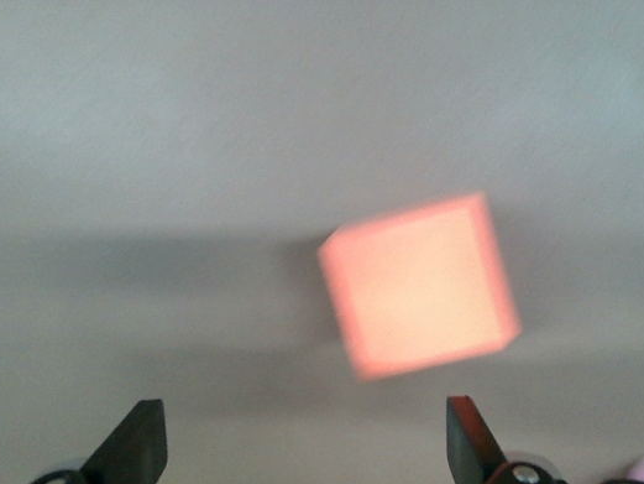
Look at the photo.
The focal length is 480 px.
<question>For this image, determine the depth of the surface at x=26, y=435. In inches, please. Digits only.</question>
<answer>11.4</answer>
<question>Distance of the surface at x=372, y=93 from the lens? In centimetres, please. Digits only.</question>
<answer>23.8</answer>
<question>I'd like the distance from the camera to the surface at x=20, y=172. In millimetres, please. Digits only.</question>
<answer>270</answer>
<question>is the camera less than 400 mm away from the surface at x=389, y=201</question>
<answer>yes</answer>
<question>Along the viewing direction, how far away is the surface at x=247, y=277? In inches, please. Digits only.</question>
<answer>10.2</answer>
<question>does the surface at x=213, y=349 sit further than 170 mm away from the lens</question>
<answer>yes</answer>
